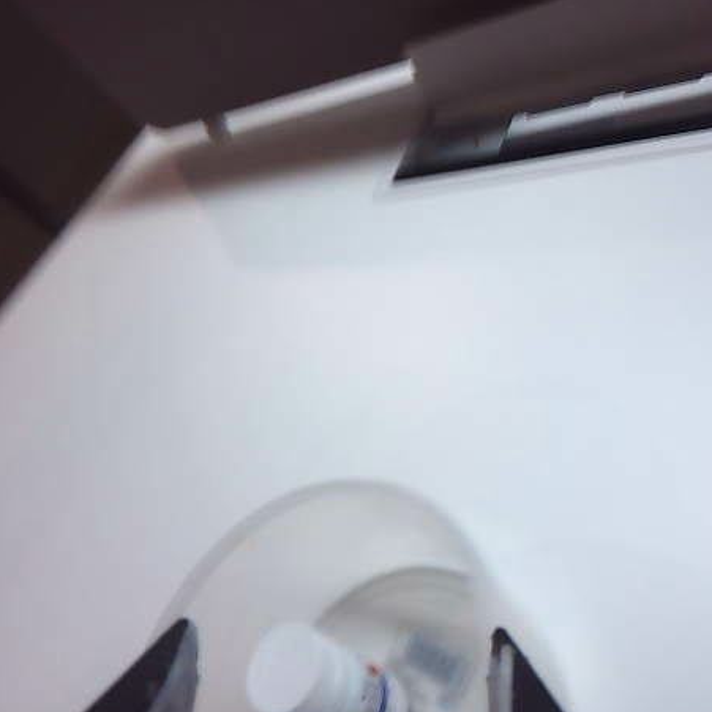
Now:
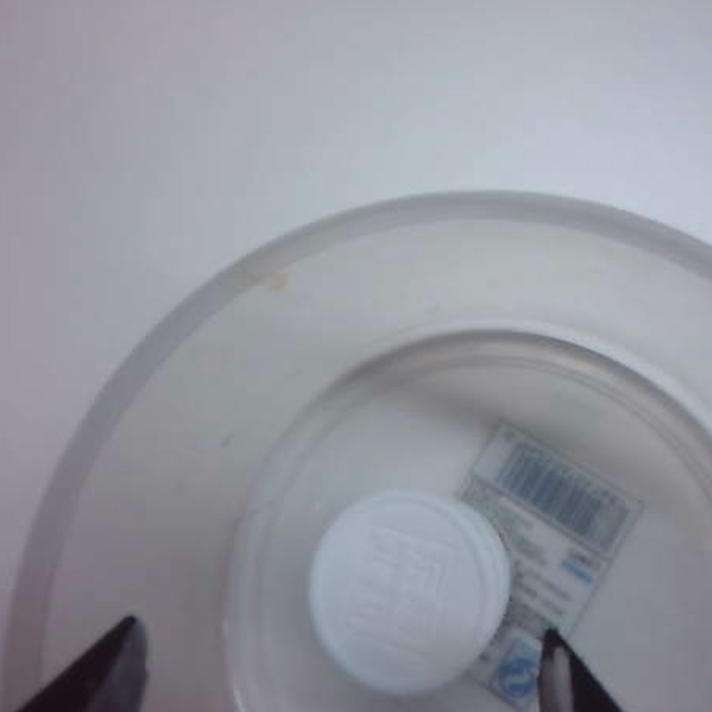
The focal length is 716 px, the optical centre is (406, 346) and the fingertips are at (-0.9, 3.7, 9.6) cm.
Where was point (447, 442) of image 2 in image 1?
[378, 639]
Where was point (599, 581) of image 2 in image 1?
[454, 711]
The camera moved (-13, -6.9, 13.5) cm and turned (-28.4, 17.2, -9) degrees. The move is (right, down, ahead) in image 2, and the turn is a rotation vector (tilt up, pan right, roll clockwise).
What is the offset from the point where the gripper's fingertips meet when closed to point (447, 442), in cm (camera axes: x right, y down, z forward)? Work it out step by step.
Same point in image 1: (378, 639)
Lens distortion: small
Without the rotation = (378, 639) rotated by (28.4, -17.2, 9) degrees = (141, 249)
Disparity in x = 141 − 447 = -306 px
Pixels from centre = 141 − 406 = -265 px
Depth = (focal length × move right − pixels from centre × move ahead) / disparity = (716 × (-13) − (-265) × 13.5) / (-306) = (-9308 − (-3577.5)) / (-306) = -5730.5 / (-306) = 18.7 cm
Right of the camera = (x − centre x) × depth / focal length = (447 − 406) × 18.7 / 716 = 1.1 cm
Down from the camera = (y − centre y) × depth / focal length = (442 − 346) × 18.7 / 716 = 2.5 cm
From the fingertips = (right, down, depth) − fingertips = (1.1, 2.5, 18.7) − (-0.9, 3.7, 9.6) = (2.0, -1.2, 9.1) cm
Between the fingers? no
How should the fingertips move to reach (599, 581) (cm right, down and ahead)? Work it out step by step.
Same point in image 1: (454, 711)
Lens distortion: small
Without the rotation = (454, 711) rotated by (28.4, -17.2, 9) degrees = (212, 319)
Disparity in x = 212 − 599 = -387 px
Pixels from centre = 212 − 406 = -194 px
Depth = (focal length × move right − pixels from centre × move ahead) / disparity = (716 × (-13) − (-194) × 13.5) / (-387) = (-9308 − (-2619)) / (-387) = -6689 / (-387) = 17.3 cm
Right of the camera = (x − centre x) × depth / focal length = (599 − 406) × 17.3 / 716 = 4.7 cm
Down from the camera = (y − centre y) × depth / focal length = (581 − 346) × 17.3 / 716 = 5.7 cm
From the fingertips = (right, down, depth) − fingertips = (4.7, 5.7, 17.3) − (-0.9, 3.7, 9.6) = (5.6, 2.0, 7.7) cm
Between the fingers? no
